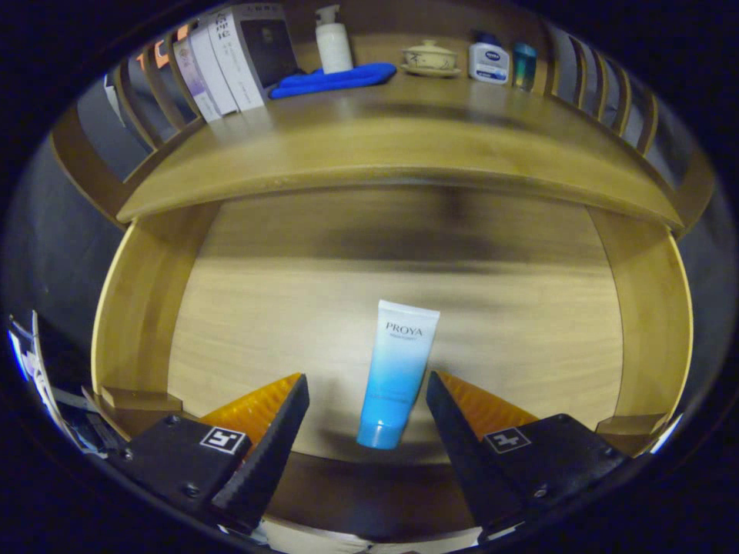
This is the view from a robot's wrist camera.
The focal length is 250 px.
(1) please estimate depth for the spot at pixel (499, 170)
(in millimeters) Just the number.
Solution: 97
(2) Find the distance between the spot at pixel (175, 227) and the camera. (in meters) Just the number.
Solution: 0.200
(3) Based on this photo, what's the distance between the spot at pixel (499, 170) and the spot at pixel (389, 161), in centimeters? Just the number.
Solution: 5.4
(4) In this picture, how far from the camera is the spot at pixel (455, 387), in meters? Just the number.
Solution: 0.116
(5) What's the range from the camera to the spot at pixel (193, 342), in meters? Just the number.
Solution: 0.204
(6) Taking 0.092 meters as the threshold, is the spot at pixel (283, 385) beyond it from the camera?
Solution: yes
